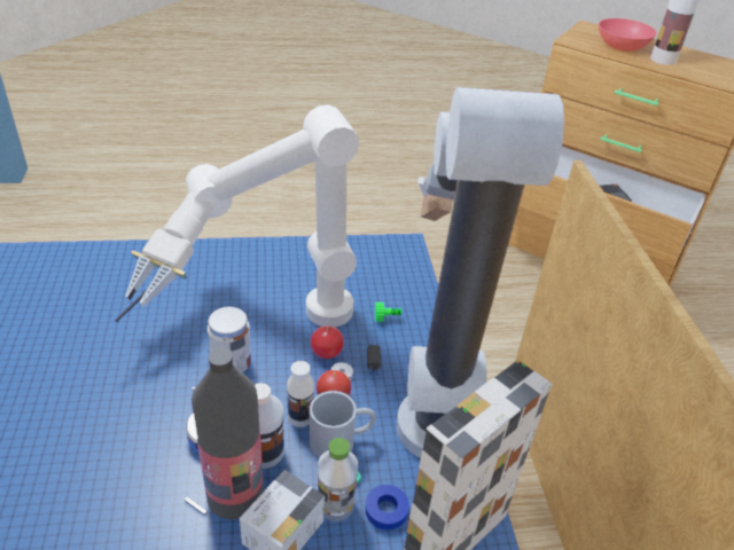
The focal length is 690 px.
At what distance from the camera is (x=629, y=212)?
206.8 centimetres

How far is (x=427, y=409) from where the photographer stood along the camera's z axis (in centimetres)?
108.6

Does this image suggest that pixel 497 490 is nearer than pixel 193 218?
Yes

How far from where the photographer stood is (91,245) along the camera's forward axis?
5.005 ft

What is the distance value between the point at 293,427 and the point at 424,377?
0.267 metres

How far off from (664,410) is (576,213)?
1.675 feet

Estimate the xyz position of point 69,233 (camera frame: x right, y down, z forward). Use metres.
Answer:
(-1.091, -0.153, 2.530)

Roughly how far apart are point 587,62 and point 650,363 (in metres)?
1.179

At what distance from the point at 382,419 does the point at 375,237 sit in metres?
0.532

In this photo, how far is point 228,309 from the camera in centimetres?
123.2

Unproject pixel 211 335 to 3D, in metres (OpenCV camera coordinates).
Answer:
(-0.272, 0.105, 1.206)

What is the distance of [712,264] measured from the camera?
103.56 inches

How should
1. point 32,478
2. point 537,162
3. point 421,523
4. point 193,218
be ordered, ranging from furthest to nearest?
1. point 193,218
2. point 32,478
3. point 421,523
4. point 537,162

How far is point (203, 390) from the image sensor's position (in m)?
0.896

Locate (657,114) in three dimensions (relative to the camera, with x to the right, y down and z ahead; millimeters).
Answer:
(874, -485, 2076)

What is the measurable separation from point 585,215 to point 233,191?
771 mm

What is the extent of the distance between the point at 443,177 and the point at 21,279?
892 mm

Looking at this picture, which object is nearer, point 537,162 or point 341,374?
point 537,162

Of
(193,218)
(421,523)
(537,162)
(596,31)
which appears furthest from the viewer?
(596,31)

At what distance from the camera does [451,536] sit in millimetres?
919

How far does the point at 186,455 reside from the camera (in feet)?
3.692

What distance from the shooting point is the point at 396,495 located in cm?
107.1

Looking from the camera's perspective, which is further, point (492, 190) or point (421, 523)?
point (421, 523)
